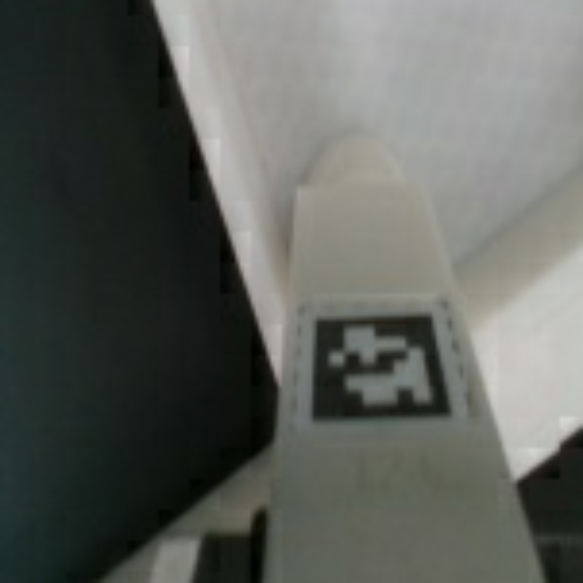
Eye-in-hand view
the surface at x=542, y=252 distance to camera - 6.1 inches
the surface at x=206, y=480 z-depth - 7.7 inches
camera range to the surface at x=156, y=86 - 6.7 inches
estimated depth of the surface at x=98, y=268 - 7.2 inches
camera depth of the surface at x=403, y=140 - 6.6 inches
the surface at x=569, y=25 camera distance - 6.3 inches
the surface at x=484, y=291 camera distance - 6.3 inches
the surface at x=403, y=140 distance from the surface at x=98, y=268 - 3.5 inches
